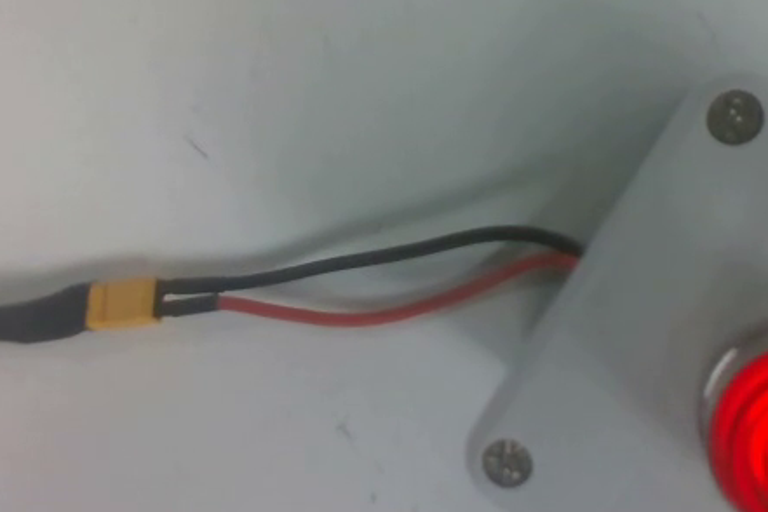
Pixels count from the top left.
Can I get the width of the yellow connector?

1.0 cm.

I'd like the real length of the yellow connector, please.

1.5 cm.

distance camera the yellow connector

23.2 cm.

